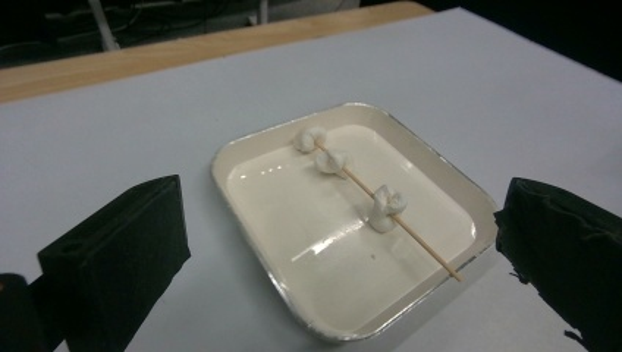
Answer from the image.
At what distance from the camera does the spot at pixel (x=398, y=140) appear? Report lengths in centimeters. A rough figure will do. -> 25 centimeters
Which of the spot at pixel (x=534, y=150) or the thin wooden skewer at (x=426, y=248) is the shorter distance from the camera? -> The thin wooden skewer at (x=426, y=248)
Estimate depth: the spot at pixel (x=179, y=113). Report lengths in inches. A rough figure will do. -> 11 inches
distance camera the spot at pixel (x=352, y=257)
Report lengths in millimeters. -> 191 millimeters
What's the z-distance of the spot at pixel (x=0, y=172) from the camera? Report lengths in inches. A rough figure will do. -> 8 inches
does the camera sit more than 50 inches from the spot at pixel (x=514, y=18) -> No
